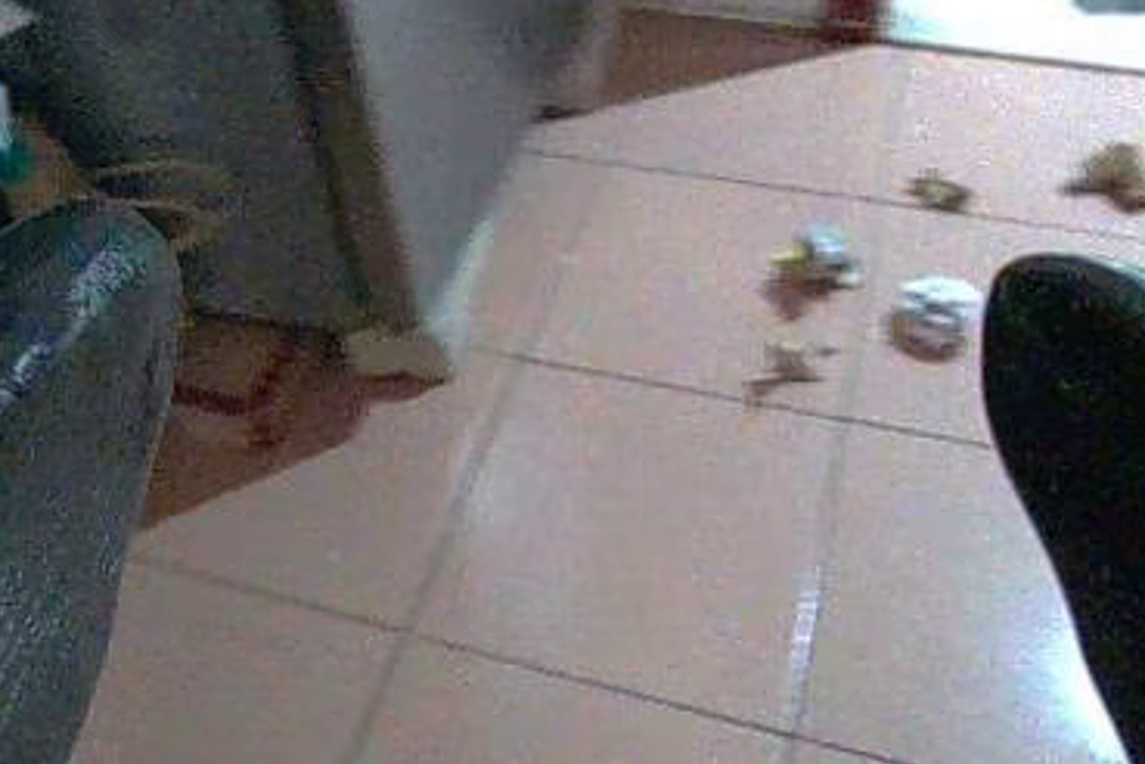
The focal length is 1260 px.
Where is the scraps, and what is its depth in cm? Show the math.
Location: (932, 312)
Endpoints: (920, 358), (946, 279)
Apparent span = √((946 - 920)² + (358 - 279)²) = 83 px
Physical span ≈ 7.4 cm
Distance from the camera = focal length · physical span / apparent span = 1260 · 7.4 / 83 = 112.3 cm
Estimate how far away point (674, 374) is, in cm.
106.4
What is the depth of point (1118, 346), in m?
0.083
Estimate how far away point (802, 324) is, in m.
1.088
